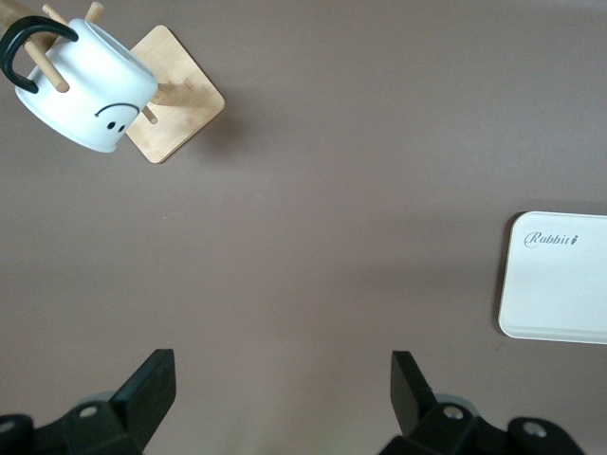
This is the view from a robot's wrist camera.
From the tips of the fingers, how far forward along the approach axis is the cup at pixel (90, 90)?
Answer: Approx. 174 millimeters.
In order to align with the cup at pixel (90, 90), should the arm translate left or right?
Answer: It's left for the cup at pixel (90, 90).
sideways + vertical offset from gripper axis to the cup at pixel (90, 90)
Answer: Move the gripper 181 millimeters to the left and 173 millimeters up.
